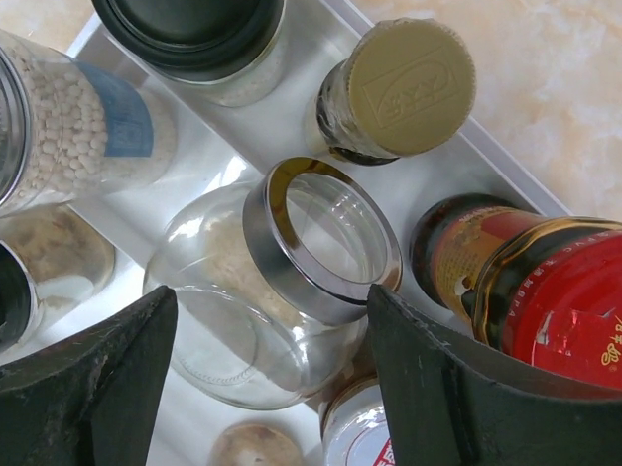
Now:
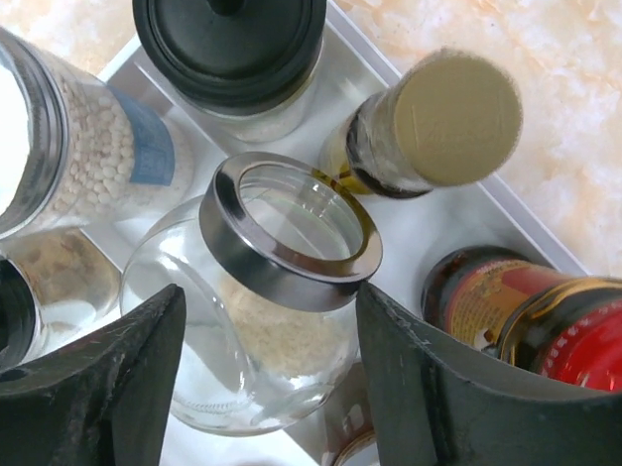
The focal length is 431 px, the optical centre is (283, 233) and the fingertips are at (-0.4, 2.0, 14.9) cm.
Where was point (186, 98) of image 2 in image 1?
[153, 67]
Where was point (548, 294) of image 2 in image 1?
[521, 237]
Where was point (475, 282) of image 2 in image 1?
[457, 230]
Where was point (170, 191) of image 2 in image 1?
[151, 162]
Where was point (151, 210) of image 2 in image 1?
[135, 182]
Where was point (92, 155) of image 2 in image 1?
[64, 132]
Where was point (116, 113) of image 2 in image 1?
[84, 88]
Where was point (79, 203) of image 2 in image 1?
[56, 180]
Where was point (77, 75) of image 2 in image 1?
[38, 53]
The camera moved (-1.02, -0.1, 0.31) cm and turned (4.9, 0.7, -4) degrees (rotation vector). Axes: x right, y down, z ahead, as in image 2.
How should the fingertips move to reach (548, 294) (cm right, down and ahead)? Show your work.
In image 1: (521, 237)
Lens distortion: small
With the camera's turn undone = (521, 237) rotated by (-4.9, -0.7, 4) degrees = (513, 290)
Shift in x = 513 - 548 = -35 px
Pixels from centre = 513 - 283 = 230 px
Depth = (focal length * move right - pixels from centre * move ahead) / shift = (431 * (-1.02) - 230 * 0.31) / (-35) = (-439.62 - 71.3) / (-35) = -510.92 / (-35) = 14.6 cm
Right of the camera = (x - centre x) * depth / focal length = (548 - 283) * 14.6 / 431 = 9.0 cm
Down from the camera = (y - centre y) * depth / focal length = (294 - 233) * 14.6 / 431 = 2.1 cm
From the fingertips = (right, down, depth) - fingertips = (9.0, 2.1, 14.6) - (-0.4, 2.0, 14.9) = (9.4, 0.1, -0.3) cm
Between the fingers? no
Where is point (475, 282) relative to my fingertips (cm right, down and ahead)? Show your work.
In image 1: (457, 230)
Lens distortion: small
With the camera's turn undone = (457, 230) rotated by (-4.9, -0.7, 4) degrees = (450, 279)
Shift in x = 450 - 475 = -25 px
Pixels from centre = 450 - 283 = 167 px
Depth = (focal length * move right - pixels from centre * move ahead) / shift = (431 * (-1.02) - 167 * 0.31) / (-25) = (-439.62 - 51.77) / (-25) = -491.39 / (-25) = 19.7 cm
Right of the camera = (x - centre x) * depth / focal length = (475 - 283) * 19.7 / 431 = 8.8 cm
Down from the camera = (y - centre y) * depth / focal length = (282 - 233) * 19.7 / 431 = 2.2 cm
From the fingertips = (right, down, depth) - fingertips = (8.8, 2.2, 19.7) - (-0.4, 2.0, 14.9) = (9.2, 0.2, 4.8) cm
Between the fingers? no
